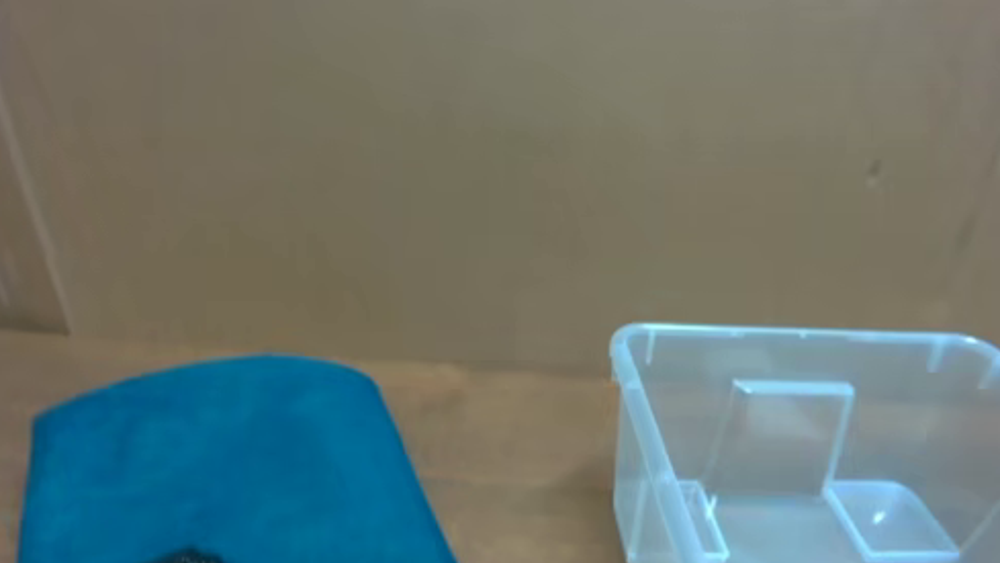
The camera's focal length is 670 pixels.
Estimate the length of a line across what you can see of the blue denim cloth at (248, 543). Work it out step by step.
Physical size: about 23.8 cm
Endpoints: (21, 543), (444, 543)
Apparent size = 444 - 21 = 423 px
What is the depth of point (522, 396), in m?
0.613
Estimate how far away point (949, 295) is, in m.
0.611
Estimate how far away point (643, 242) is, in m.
0.588
